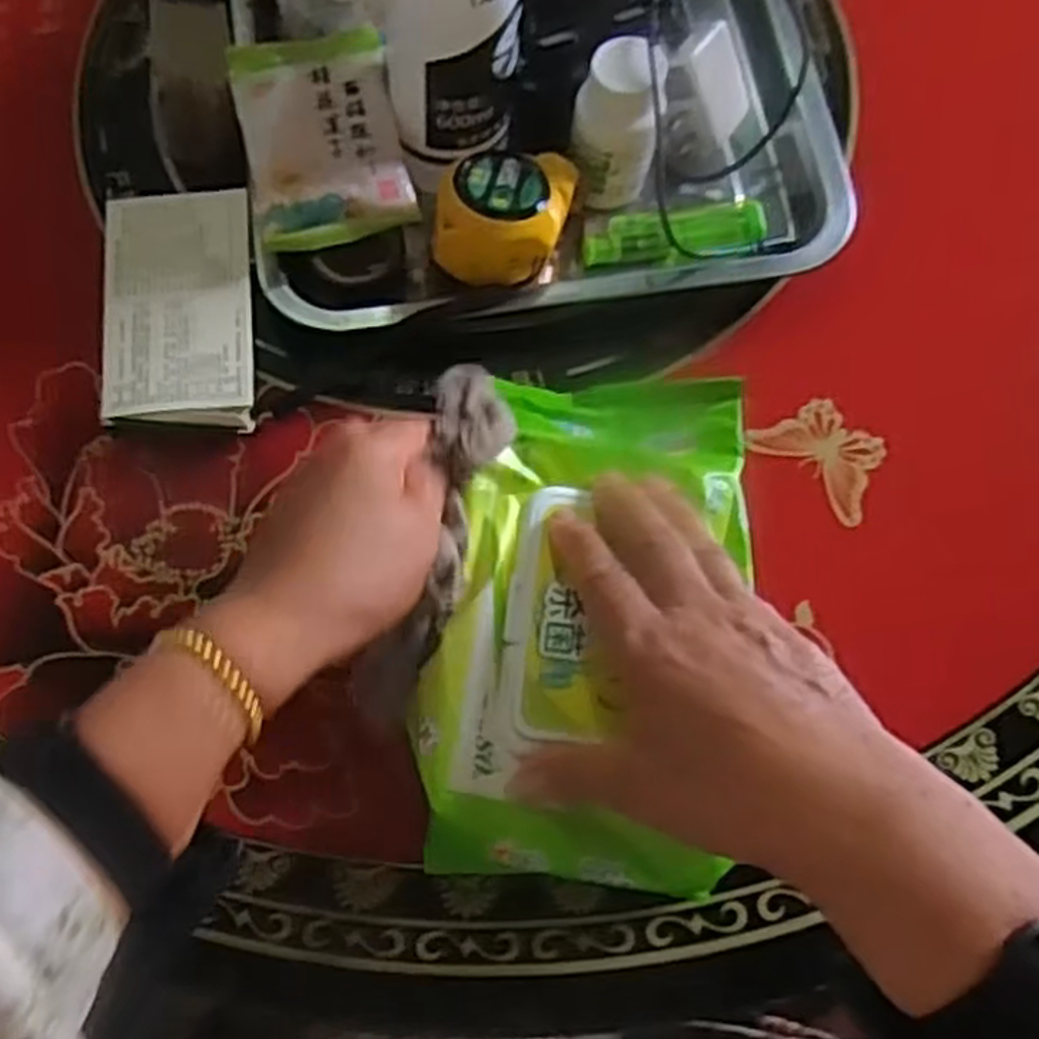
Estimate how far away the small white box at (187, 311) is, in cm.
46.7
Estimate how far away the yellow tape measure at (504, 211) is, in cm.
45.4
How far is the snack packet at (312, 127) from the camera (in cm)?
46.9
